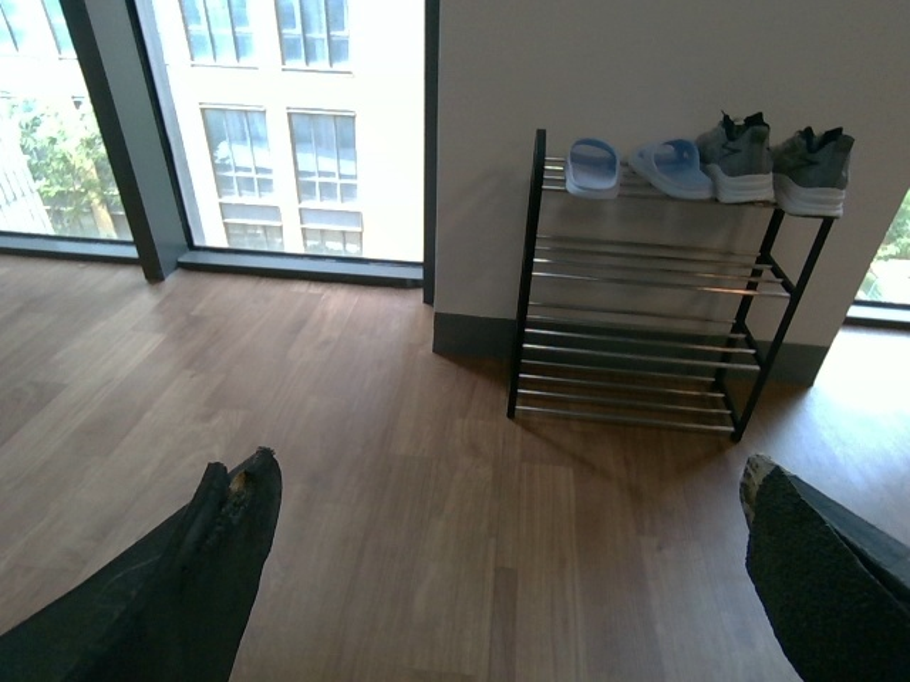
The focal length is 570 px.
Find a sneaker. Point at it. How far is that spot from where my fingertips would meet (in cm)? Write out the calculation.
Where the fingertips would meet: pixel (503, 468), depth ≈ 10.2 cm
Sneaker: pixel (734, 152), depth ≈ 83.2 cm
Ahead = object depth − fingertip depth = 83.2 − 10.2 = 73.0 cm
Right of the fingertips ≈ 40.5 cm
Down from the fingertips ≈ -31.1 cm
Total distance = √(ahead² + right² + down²) = √(73.0² + 40.5² + (-31.1)²) = 89.1 cm
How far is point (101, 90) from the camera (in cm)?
135.2
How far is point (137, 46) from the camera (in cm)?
140.4
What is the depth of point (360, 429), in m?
1.07
